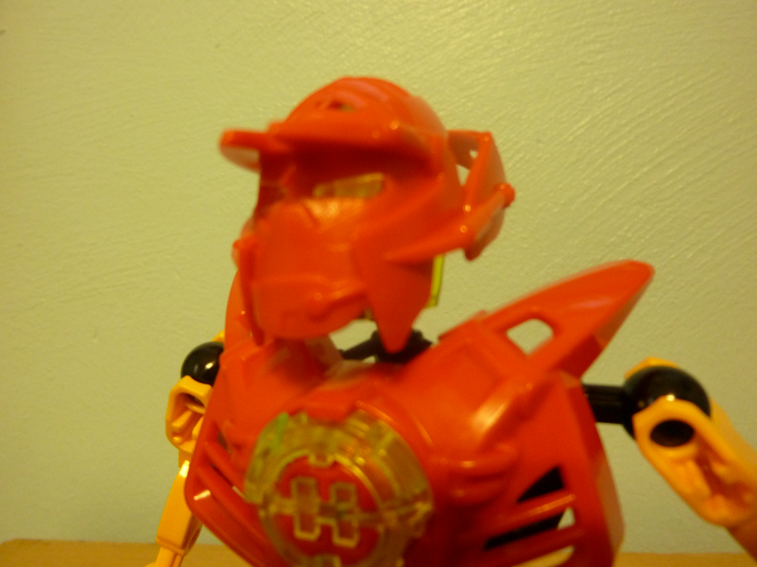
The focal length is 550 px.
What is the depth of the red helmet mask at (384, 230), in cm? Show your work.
Edges: (223, 154), (498, 154)
Real size ~ 3.5 cm
Size in the image = 498 - 223 = 275 px
Depth = focal length * real size / size in the image = 550 * 3.5 / 275 = 7.0 cm
